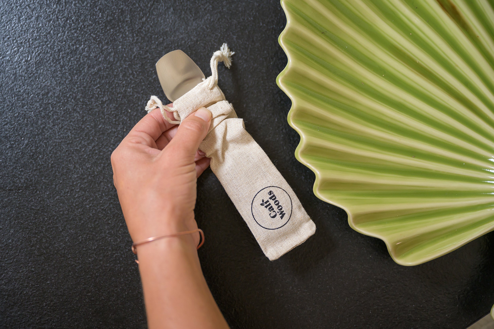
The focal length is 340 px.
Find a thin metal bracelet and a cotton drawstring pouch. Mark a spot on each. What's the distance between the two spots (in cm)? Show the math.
Thin metal bracelet: pixel (168, 236), depth ~ 26.4 cm
Cotton drawstring pouch: pixel (243, 166), depth ~ 30.4 cm
Offset across the image ~ 8.0 cm
Depth offset = 30.4 - 26.4 = 4.0 cm
Total distance = sqrt(offset across the image**2 + depth offset**2) = sqrt(8.0**2 + 4.0**2) = 8.9 cm
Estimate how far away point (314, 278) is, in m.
0.328
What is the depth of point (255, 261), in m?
0.327
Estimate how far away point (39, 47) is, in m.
0.339
